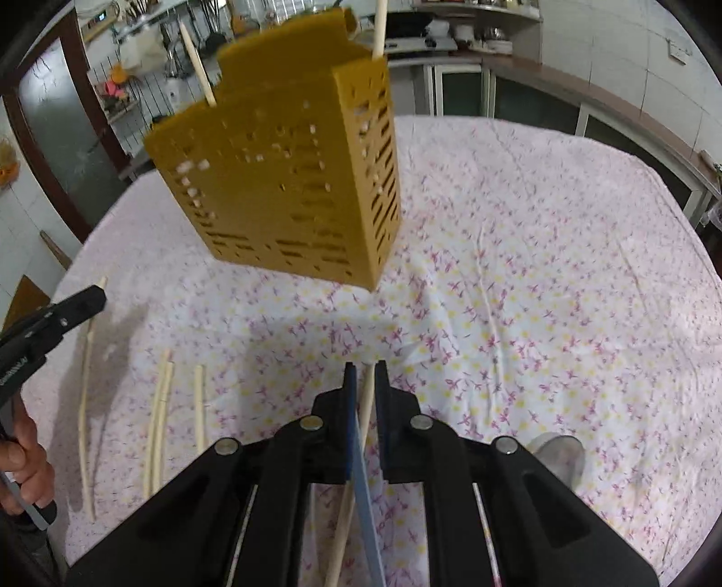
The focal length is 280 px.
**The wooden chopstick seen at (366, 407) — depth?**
13.7 cm from the camera.

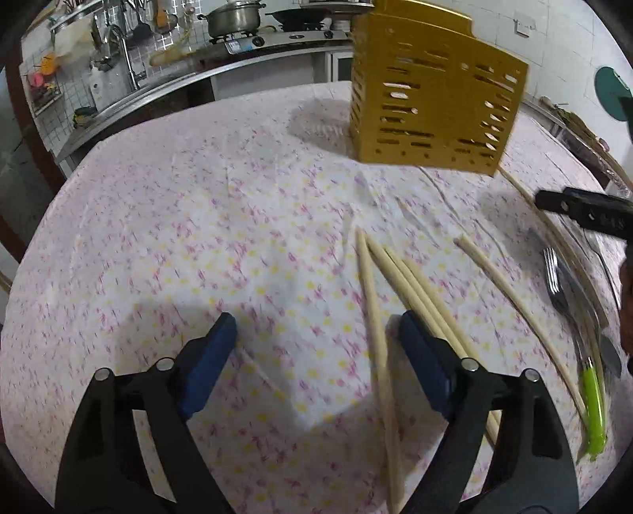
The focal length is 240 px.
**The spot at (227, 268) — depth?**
13.5 cm from the camera.

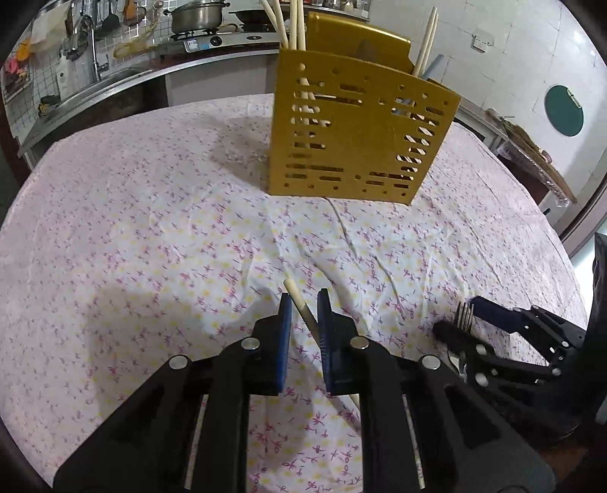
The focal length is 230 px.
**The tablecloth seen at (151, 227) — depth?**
16.7 cm from the camera.

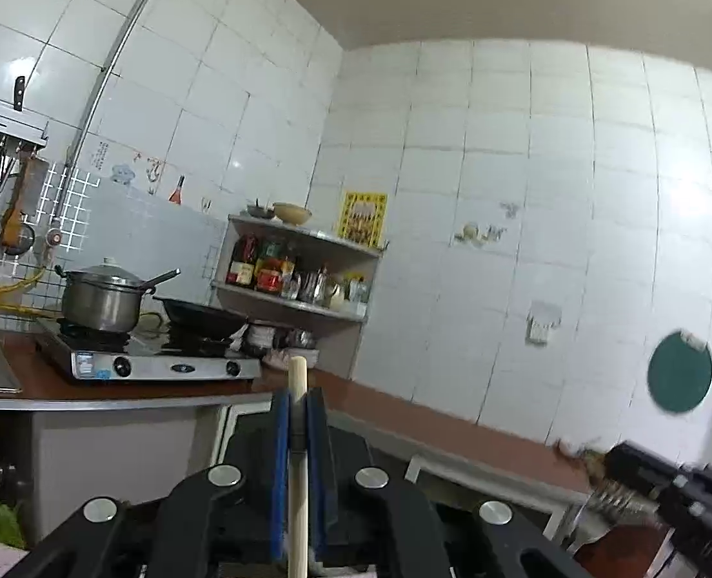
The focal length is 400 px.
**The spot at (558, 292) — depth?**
156.8 cm from the camera.

